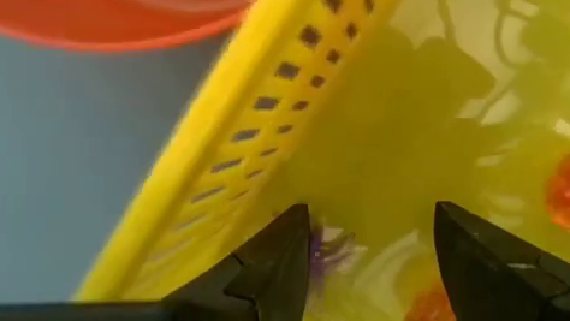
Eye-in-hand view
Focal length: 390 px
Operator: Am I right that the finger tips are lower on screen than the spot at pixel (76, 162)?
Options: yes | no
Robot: yes
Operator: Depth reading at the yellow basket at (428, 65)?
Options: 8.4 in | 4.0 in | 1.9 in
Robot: 4.0 in
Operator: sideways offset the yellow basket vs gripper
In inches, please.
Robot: right 0.6 in
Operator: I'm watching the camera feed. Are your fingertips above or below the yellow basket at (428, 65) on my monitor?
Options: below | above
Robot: below
